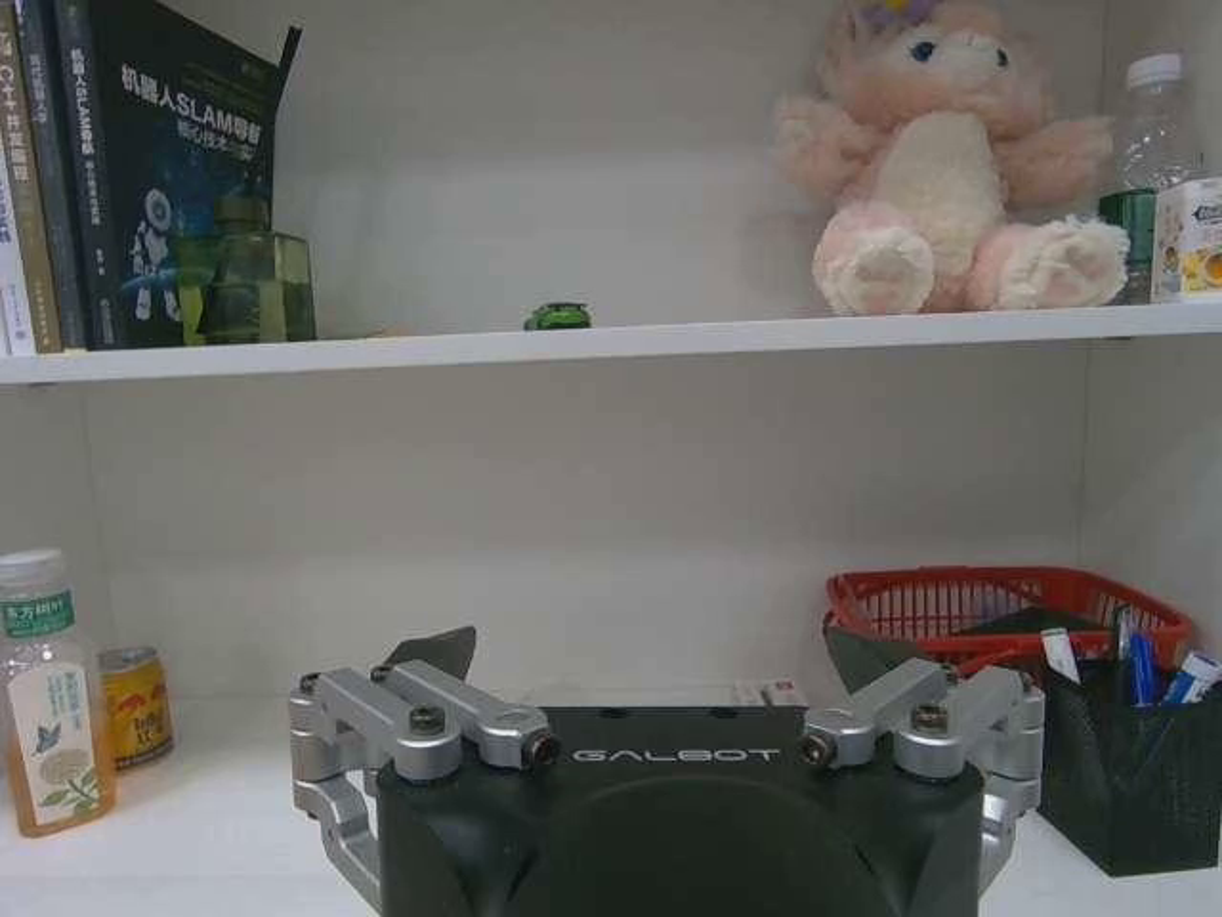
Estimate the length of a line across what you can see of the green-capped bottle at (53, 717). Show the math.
Actual size ≈ 20.7 cm
Opposite edges: (31, 550), (68, 826)
Size in the image = sqrt((68 - 31)^2 + (826 - 550)^2) = 278 px
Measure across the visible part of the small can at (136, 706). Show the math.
Actual size ≈ 9.7 cm
Opposite edges: (129, 649), (144, 762)
Size in the image = sqrt((144 - 129)^2 + (762 - 649)^2) = 114 px
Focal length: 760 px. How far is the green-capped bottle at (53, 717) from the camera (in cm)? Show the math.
Depth = focal length * actual size / size in the image = 760 * 20.7 / 278 = 56.6 cm
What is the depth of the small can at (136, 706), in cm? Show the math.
Depth = focal length * actual size / size in the image = 760 * 9.7 / 114 = 64.7 cm
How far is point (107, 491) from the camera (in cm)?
74.6
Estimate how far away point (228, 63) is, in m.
0.623
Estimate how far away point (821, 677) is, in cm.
74.2
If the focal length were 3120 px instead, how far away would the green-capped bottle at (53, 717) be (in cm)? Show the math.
Depth = focal length * actual size / size in the image = 3120 * 20.7 / 278 = 232.3 cm
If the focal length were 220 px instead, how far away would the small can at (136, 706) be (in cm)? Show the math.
Depth = focal length * actual size / size in the image = 220 * 9.7 / 114 = 18.7 cm
